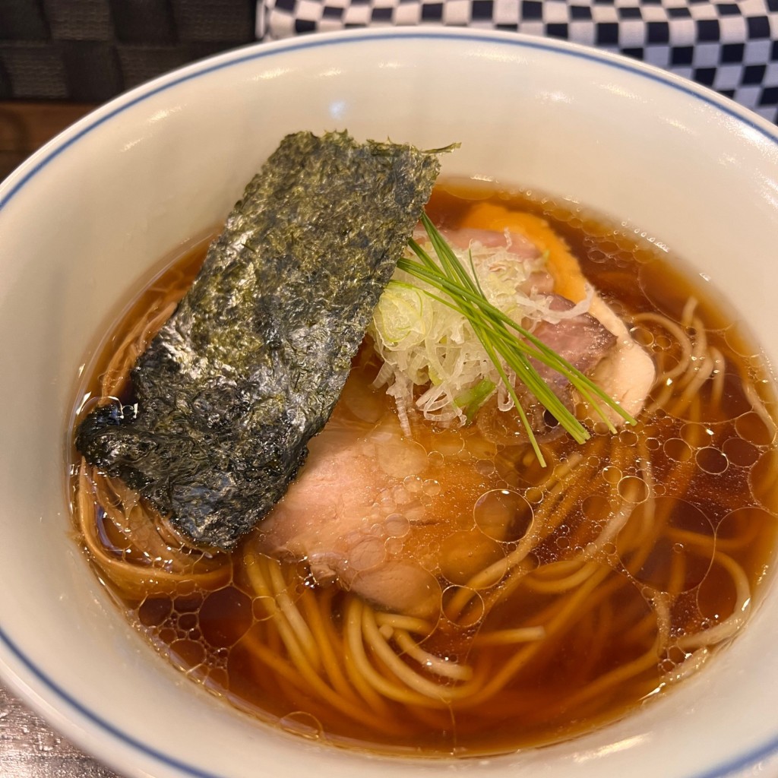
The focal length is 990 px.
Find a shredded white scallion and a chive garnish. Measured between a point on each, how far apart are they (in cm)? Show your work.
Shredded white scallion: at (453, 336), depth ~ 21.8 cm
Chive garnish: at (505, 340), depth ~ 21.3 cm
Difference across the image ~ 1.1 cm
Depth difference = 21.8 - 21.3 = 0.5 cm
Distance = sqrt(difference across the image**2 + depth difference**2) = sqrt(1.1**2 + 0.5**2) = 1.2 cm
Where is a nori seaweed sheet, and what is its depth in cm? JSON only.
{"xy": [262, 334], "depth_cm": 19.9}
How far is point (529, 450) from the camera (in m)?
0.225
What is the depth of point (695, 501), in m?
0.217
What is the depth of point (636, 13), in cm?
29.5
